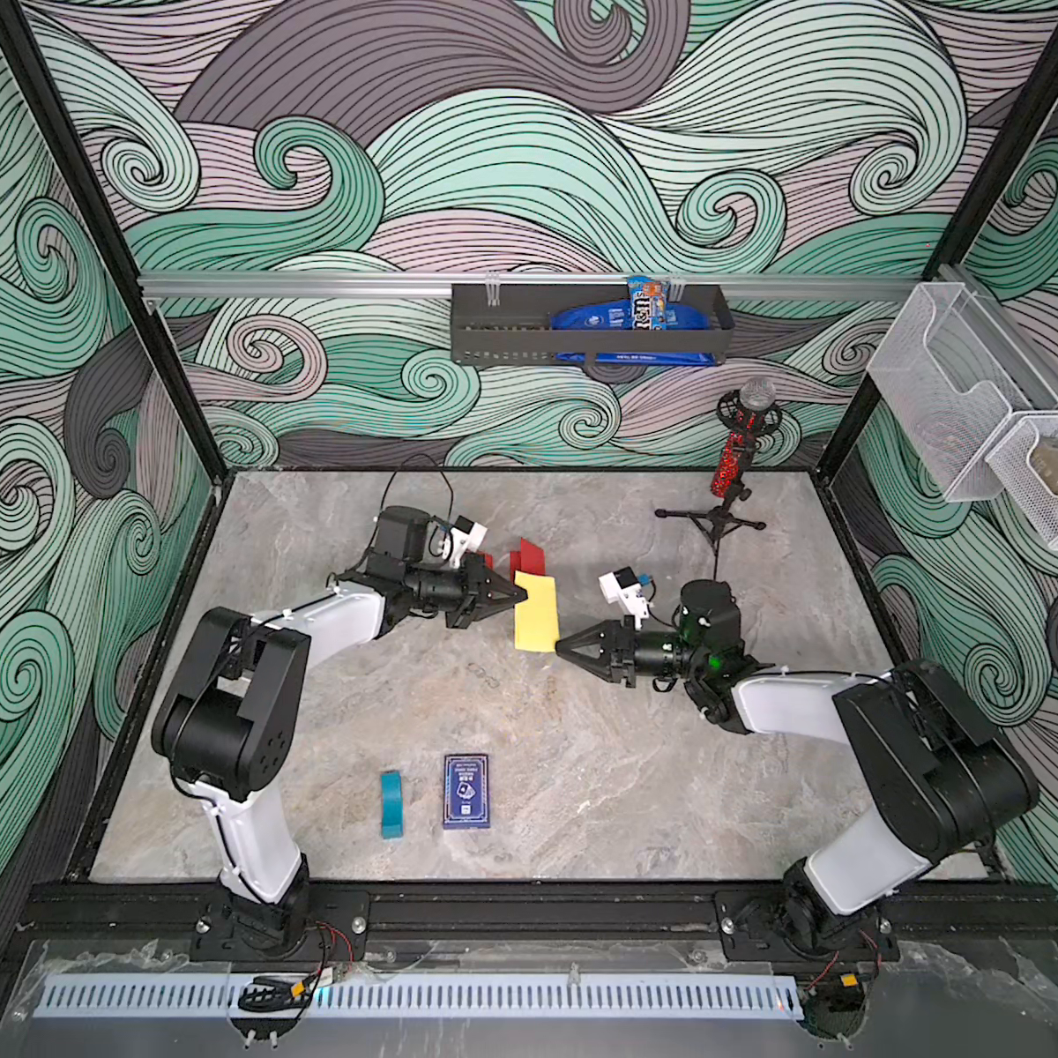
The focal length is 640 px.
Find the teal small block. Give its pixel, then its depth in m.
(391, 783), 0.840 m
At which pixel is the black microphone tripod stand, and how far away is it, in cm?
(716, 523), 107.7 cm
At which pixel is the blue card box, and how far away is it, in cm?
(465, 778), 84.6 cm
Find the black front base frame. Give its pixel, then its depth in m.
(132, 917), 0.767 m
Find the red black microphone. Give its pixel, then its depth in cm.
(751, 411), 96.9 cm
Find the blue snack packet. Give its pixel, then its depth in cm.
(647, 305), 91.7 cm
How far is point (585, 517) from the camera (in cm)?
116.2
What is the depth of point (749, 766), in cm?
87.4
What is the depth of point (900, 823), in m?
0.48
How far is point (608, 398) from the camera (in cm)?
116.8
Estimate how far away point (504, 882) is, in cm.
78.5
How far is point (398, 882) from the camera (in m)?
0.78
